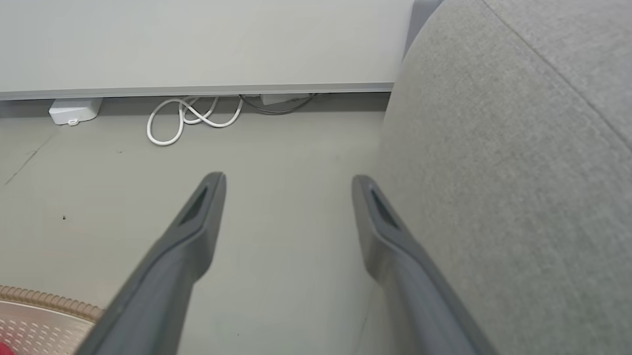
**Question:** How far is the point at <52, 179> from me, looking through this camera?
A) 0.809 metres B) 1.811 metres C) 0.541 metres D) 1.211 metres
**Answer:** C)

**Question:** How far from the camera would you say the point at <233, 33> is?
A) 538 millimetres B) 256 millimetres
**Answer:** A)

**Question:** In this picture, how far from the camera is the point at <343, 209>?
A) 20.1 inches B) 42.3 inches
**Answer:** A)

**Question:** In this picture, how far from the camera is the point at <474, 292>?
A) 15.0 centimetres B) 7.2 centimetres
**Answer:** A)

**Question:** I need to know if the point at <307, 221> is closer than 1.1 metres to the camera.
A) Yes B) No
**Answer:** A)

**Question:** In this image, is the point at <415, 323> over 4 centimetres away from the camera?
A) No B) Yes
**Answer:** B)

